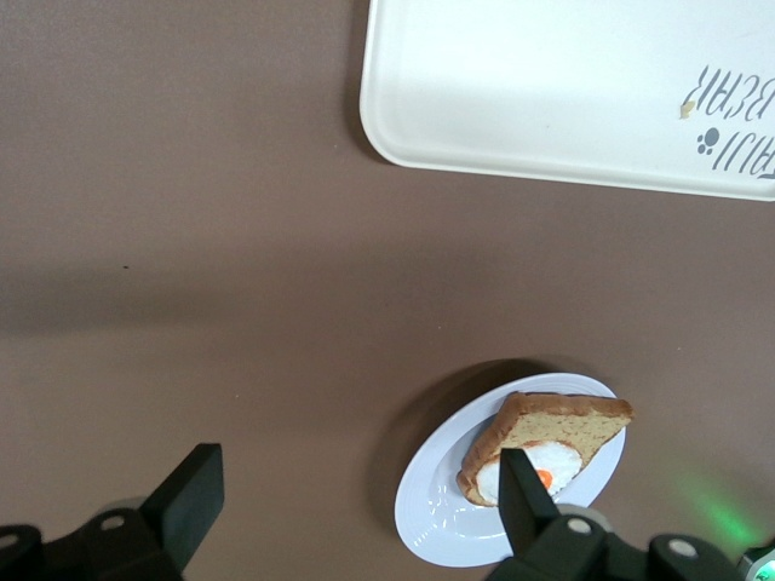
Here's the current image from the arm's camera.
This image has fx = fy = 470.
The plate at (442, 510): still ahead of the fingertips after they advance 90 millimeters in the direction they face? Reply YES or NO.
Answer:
YES
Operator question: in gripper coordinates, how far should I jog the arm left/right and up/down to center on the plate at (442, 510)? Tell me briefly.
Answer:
Shift 2.2 inches right and 5.8 inches down.
